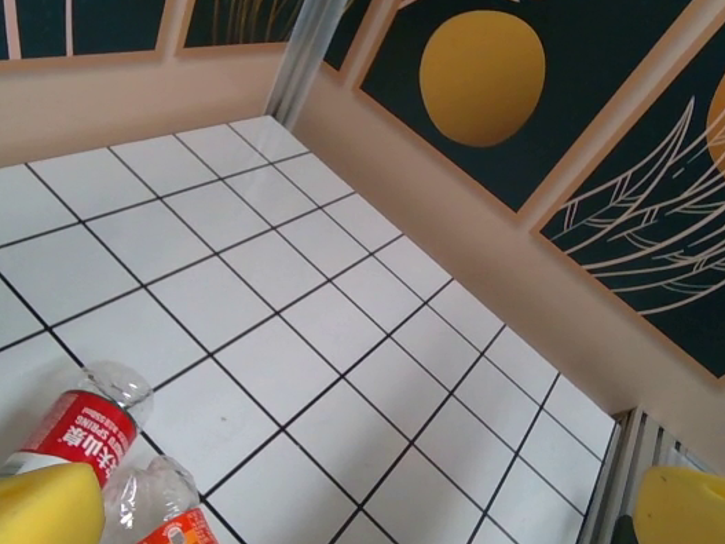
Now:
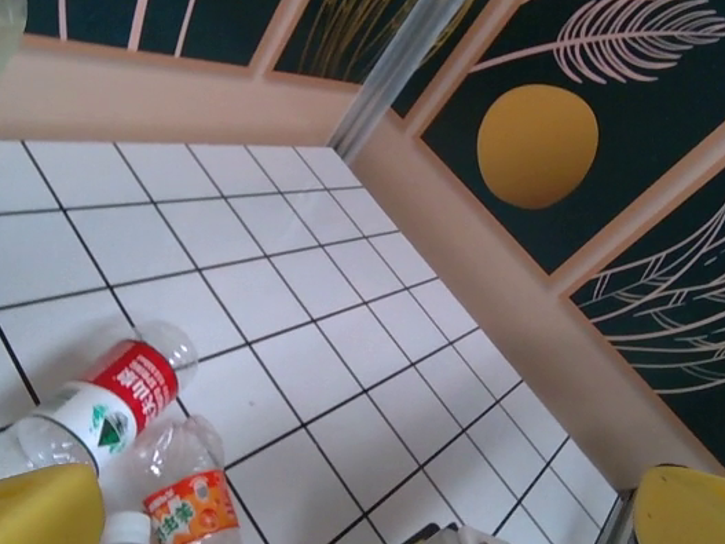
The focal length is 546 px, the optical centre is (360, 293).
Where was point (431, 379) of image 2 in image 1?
[410, 346]
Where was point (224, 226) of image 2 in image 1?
[165, 230]
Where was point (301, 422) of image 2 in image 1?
[280, 425]
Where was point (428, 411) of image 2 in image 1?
[411, 381]
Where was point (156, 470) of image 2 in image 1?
[127, 523]
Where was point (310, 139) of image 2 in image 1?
[244, 111]
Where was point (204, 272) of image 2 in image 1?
[150, 286]
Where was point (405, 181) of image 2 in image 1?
[352, 137]
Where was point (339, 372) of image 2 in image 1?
[312, 362]
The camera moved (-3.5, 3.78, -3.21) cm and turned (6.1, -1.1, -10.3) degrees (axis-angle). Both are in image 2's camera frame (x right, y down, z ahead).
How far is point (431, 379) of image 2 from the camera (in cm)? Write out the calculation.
Match in image 1: (410, 346)
Lens distortion: small
Corrected for the turn = (410, 346) rotated by (-6.1, 1.1, 10.3) degrees = (406, 415)
Shift in y = 415 - 379 = 36 px
Pixels from centre = 415 - 293 = 122 px
Depth = (focal length * move down - pixels from centre * move ahead) / shift = (546 * 3.78 - 122 * (-3.21)) / 36 = (2063.88 - (-391.62)) / 36 = 2455.5 / 36 = 68.2 cm
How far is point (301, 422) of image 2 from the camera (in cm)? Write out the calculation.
Match in image 1: (280, 425)
Lens distortion: small
Corrected for the turn = (280, 425) rotated by (-6.1, 1.1, 10.3) degrees = (260, 471)
Shift in y = 471 - 422 = 49 px
Pixels from centre = 471 - 293 = 178 px
Depth = (focal length * move down - pixels from centre * move ahead) / shift = (546 * 3.78 - 178 * (-3.21)) / 49 = (2063.88 - (-571.38)) / 49 = 2635.26 / 49 = 53.8 cm
